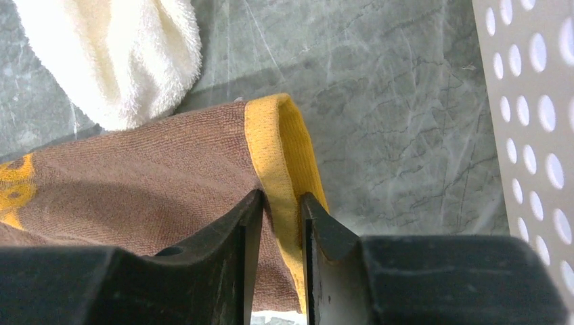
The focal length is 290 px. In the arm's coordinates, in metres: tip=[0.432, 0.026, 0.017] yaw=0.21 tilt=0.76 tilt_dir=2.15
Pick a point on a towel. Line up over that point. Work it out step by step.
Towel: pixel (116, 47)
Spot straight below the gripper: (281, 197)
Gap right in the image ≈ -0.066 m
Gap up in the image ≈ 0.072 m
Image right, in the arm's axes = (cos(yaw), sin(yaw)) = (cos(0.21), sin(0.21)) = (0.978, 0.208)
Image up, in the arm's axes = (-sin(yaw), cos(yaw)) = (-0.208, 0.978)
Move = gap right × image right + gap up × image up = -0.066 × (0.978, 0.208) + 0.072 × (-0.208, 0.978) = (-0.080, 0.057) m
Goal = tip + move = (0.432, 0.026) + (-0.080, 0.057) = (0.352, 0.083) m
Distance to move = √((-0.080)² + 0.057²) = 0.098 m
Already lined up (within 0.02 m)? 0.098 ≥ 0.02, so no
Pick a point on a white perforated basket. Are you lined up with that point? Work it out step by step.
White perforated basket: pixel (524, 27)
Spot straight below the gripper: (281, 197)
Gap right in the image ≈ 0.082 m
Gap up in the image ≈ 0.064 m
Image right, in the arm's axes = (cos(yaw), sin(yaw)) = (cos(0.21), sin(0.21)) = (0.978, 0.208)
Image up, in the arm's axes = (-sin(yaw), cos(yaw)) = (-0.208, 0.978)
Move = gap right × image right + gap up × image up = 0.082 × (0.978, 0.208) + 0.064 × (-0.208, 0.978) = (0.067, 0.080) m
Goal = tip + move = (0.432, 0.026) + (0.067, 0.080) = (0.499, 0.106) m
Distance to move = √(0.067² + 0.080²) = 0.104 m
Lined up (within 0.02 m)? 0.104 ≥ 0.02, so no
